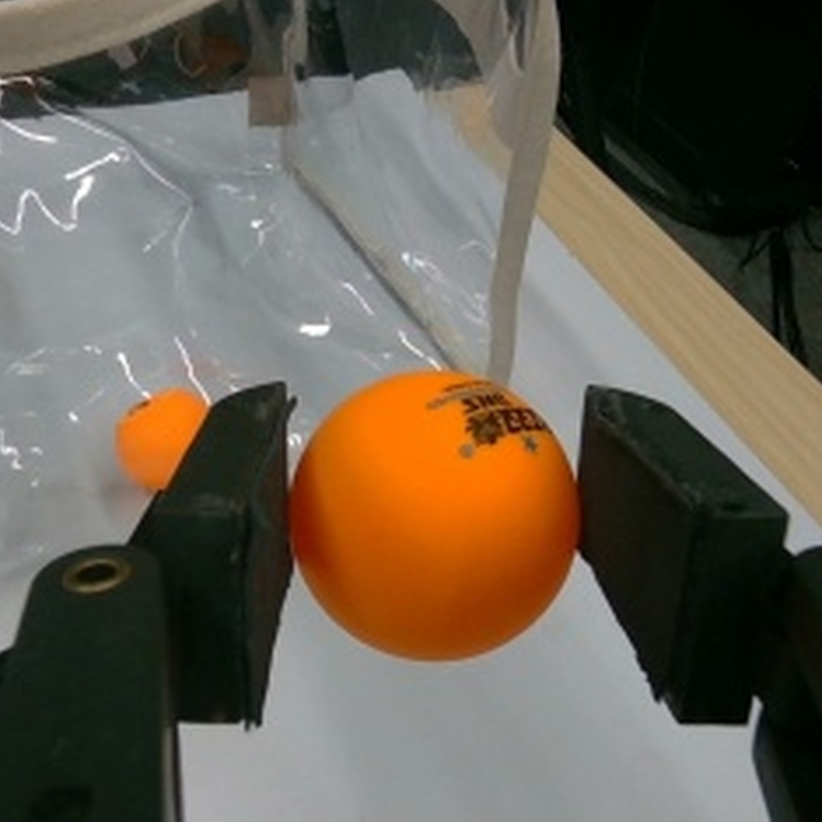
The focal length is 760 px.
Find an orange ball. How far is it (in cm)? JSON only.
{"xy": [431, 484], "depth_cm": 7.8}
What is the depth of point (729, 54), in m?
1.343
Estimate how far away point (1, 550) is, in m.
0.277
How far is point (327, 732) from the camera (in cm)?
25.3
